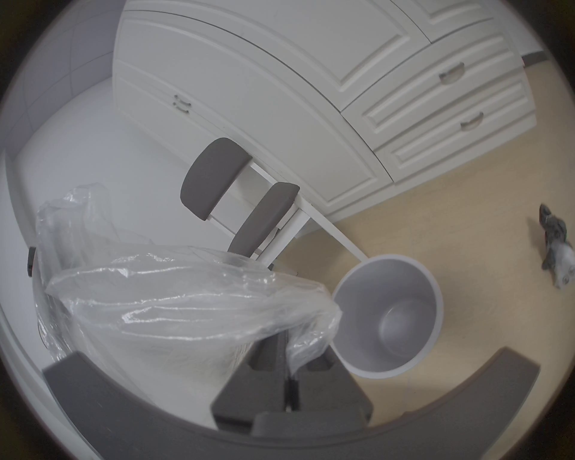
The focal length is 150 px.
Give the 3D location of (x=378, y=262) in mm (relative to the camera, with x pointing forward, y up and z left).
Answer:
(293, -66, -191)

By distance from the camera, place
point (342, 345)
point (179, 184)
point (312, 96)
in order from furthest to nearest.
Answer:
1. point (179, 184)
2. point (312, 96)
3. point (342, 345)

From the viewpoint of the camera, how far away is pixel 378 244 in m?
0.583

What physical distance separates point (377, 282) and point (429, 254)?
24.3 centimetres

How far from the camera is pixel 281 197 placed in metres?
0.394

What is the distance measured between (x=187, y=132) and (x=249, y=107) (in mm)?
429

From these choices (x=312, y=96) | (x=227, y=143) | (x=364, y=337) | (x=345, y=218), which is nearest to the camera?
(x=364, y=337)

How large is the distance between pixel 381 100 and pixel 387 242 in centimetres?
50.6

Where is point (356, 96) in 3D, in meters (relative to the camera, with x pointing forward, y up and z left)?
(0.377, 0.429, -0.222)

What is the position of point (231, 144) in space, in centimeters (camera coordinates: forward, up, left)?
(61.2, 38.1, 24.7)

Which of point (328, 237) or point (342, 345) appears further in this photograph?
point (328, 237)

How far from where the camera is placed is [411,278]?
0.837ft

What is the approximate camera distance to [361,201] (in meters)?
0.729

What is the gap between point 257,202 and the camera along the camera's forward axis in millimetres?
981

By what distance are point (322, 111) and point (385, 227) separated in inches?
20.30

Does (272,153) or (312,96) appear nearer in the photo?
(312,96)

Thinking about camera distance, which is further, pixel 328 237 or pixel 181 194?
pixel 328 237

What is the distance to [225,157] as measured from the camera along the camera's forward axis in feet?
2.044

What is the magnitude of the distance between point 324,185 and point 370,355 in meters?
0.675

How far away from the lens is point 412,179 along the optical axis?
533 mm

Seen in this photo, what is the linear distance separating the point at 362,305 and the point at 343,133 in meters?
0.567

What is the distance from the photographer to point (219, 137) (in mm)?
654

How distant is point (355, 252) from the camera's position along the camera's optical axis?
0.485 m
